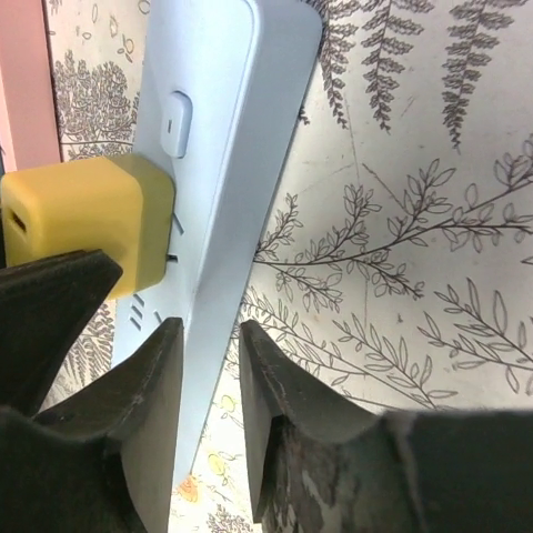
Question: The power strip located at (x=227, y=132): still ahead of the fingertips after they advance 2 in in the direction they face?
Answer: No.

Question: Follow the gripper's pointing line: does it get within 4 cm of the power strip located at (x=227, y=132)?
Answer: No.

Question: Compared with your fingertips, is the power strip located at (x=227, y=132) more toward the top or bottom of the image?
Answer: Top.

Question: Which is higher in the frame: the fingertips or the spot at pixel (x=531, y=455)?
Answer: The fingertips.

